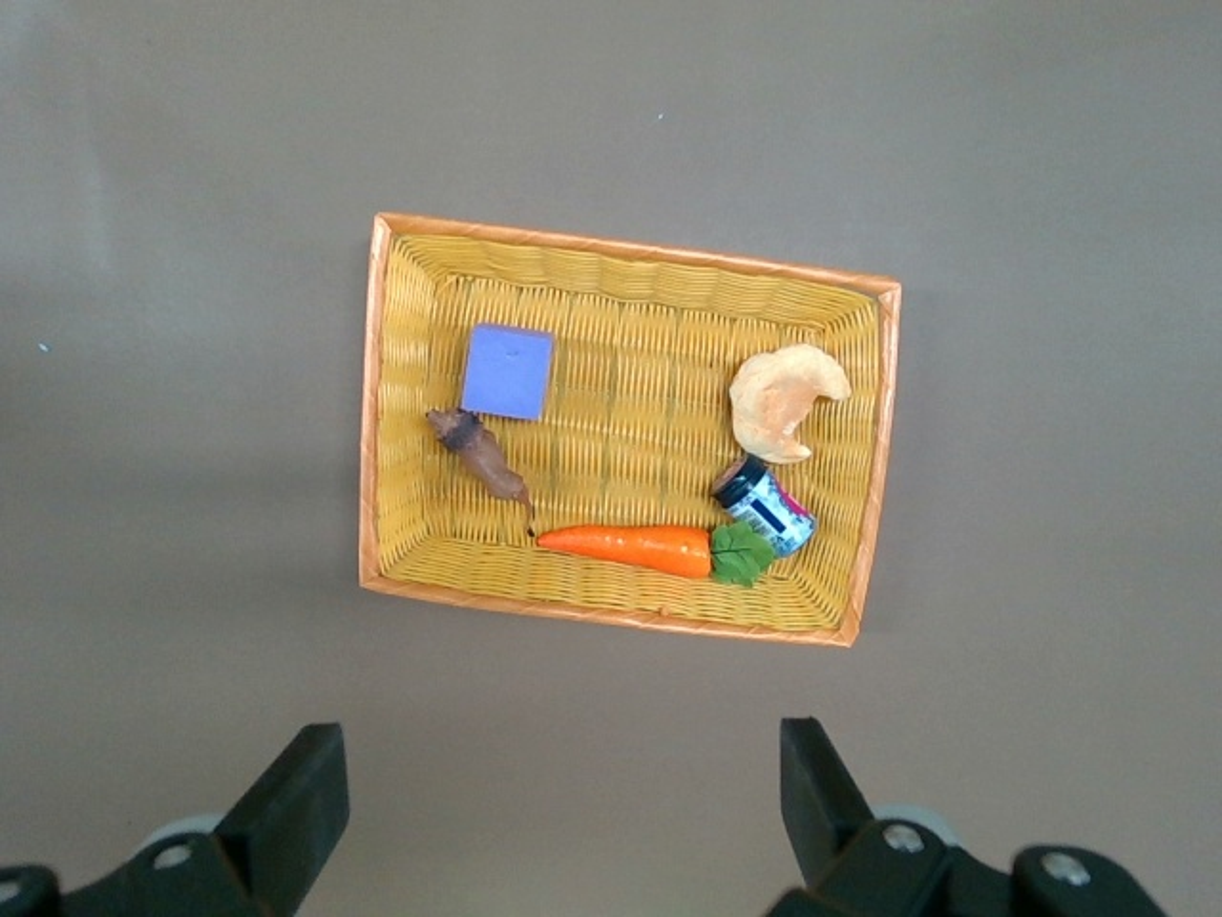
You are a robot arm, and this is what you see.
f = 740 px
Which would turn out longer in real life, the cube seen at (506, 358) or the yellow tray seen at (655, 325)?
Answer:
the yellow tray
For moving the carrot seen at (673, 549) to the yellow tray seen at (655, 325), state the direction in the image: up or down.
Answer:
up
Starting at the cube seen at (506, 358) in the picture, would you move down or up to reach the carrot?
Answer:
down
